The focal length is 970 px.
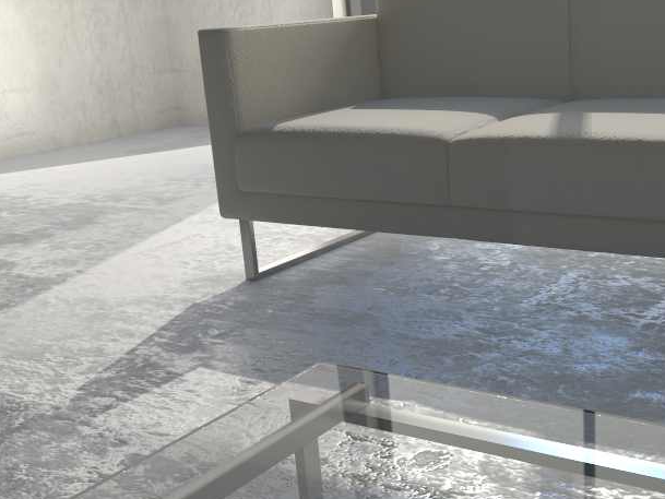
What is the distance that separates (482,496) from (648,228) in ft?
3.24

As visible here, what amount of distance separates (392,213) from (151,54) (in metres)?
3.84

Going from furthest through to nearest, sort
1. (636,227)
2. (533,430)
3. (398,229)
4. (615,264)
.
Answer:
(615,264) > (398,229) > (636,227) > (533,430)

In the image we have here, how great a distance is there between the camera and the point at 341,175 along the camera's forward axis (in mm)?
2098

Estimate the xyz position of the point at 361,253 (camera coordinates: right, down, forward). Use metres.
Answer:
(0.08, 0.01, 2.54)

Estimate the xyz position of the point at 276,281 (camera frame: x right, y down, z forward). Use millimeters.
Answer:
(-133, 77, 2356)

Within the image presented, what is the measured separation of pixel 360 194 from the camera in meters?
2.08

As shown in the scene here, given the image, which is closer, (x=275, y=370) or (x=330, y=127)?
(x=275, y=370)

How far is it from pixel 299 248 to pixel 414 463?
1724mm

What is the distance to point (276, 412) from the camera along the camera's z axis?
3.65 feet

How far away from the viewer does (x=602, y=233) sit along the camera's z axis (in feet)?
5.83

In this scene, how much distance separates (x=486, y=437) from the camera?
3.27 feet

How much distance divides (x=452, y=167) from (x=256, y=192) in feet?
1.81

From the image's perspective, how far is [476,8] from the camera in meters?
2.47

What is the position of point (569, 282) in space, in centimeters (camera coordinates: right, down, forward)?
(53, 7, 214)

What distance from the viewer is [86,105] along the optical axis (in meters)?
5.27

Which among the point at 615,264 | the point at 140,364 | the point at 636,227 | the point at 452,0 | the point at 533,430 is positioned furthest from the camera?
the point at 452,0

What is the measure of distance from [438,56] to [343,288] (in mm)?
731

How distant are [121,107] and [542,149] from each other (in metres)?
4.01

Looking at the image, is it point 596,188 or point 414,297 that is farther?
point 414,297

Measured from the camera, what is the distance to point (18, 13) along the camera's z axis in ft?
16.1

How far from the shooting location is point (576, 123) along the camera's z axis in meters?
1.87

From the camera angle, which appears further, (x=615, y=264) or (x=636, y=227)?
(x=615, y=264)
